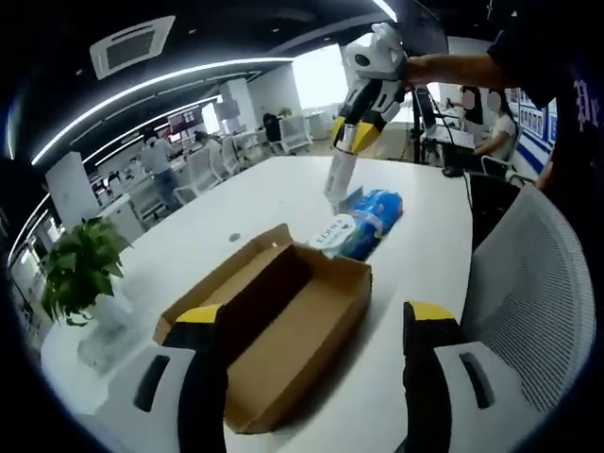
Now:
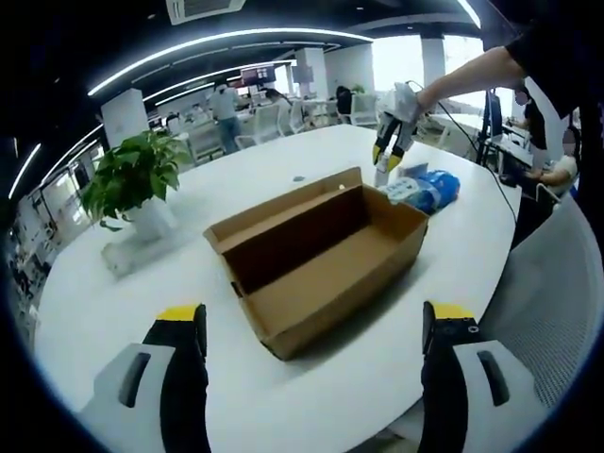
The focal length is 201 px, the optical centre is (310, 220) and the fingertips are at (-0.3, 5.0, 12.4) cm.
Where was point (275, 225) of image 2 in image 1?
[221, 304]
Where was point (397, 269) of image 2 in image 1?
[353, 321]
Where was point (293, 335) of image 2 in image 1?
[272, 410]
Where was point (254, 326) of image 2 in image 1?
[231, 418]
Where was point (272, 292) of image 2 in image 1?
[239, 372]
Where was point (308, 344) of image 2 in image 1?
[284, 416]
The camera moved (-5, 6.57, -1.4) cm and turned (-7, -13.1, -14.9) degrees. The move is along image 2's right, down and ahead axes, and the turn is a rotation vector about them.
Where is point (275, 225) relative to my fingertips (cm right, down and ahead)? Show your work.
Same point in image 1: (221, 304)
Lens distortion: too large to triangulate
Depth by eye ≈ 31.0 cm
Right of the camera = (x - centre x) * depth / focal length = (275 - 310) * 31.0 / 201 = -5.4 cm
Down from the camera = (y - centre y) * depth / focal length = (225 - 220) * 31.0 / 201 = 0.8 cm
Offset = (right, down, depth) - fingertips = (-5.4, 0.8, 31.0) - (-0.3, 5.0, 12.4) = (-5.1, -4.2, 18.6) cm
Between the fingers? no
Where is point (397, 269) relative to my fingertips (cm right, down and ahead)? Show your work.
Same point in image 1: (353, 321)
Lens distortion: too large to triangulate
Depth by eye ≈ 27.7 cm
Right of the camera ≈ 13.2 cm
Down from the camera ≈ 7.4 cm
Offset = (right, down, depth) - fingertips = (13.2, 7.4, 27.7) - (-0.3, 5.0, 12.4) = (13.5, 2.4, 15.3) cm
Between the fingers? no
